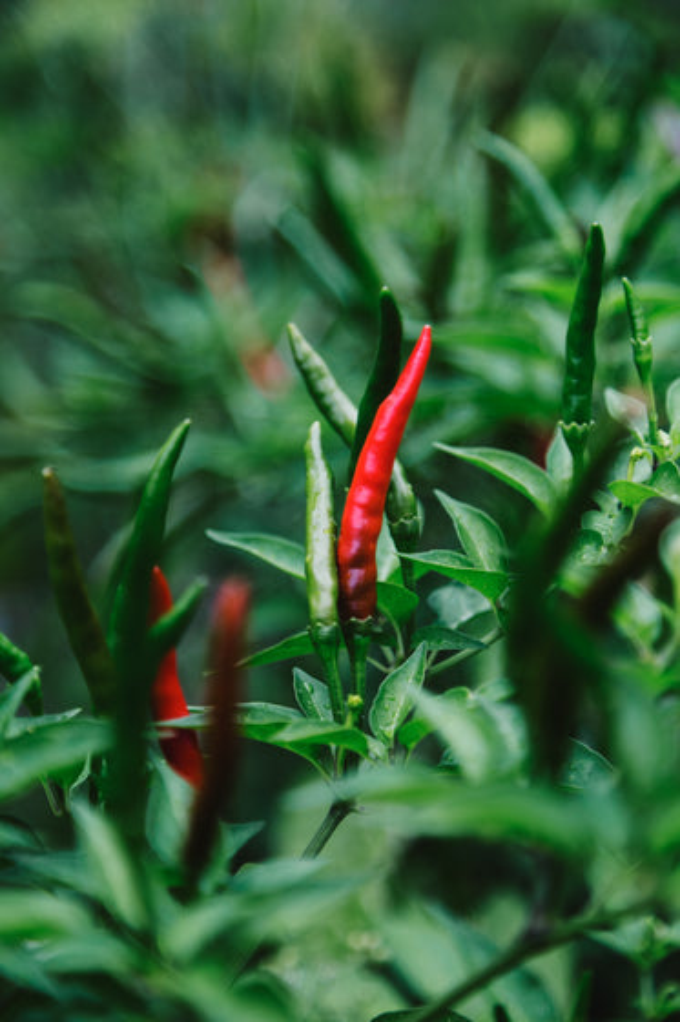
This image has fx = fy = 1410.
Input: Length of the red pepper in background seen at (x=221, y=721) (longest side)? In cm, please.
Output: 4.3
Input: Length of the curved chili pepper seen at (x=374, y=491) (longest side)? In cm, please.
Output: 5.3
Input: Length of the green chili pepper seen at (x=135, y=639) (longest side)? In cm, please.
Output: 6.3
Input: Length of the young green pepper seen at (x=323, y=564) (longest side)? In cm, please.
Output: 5.2
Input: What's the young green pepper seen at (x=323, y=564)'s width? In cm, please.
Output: 0.5
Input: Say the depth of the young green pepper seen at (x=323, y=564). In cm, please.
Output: 24.5
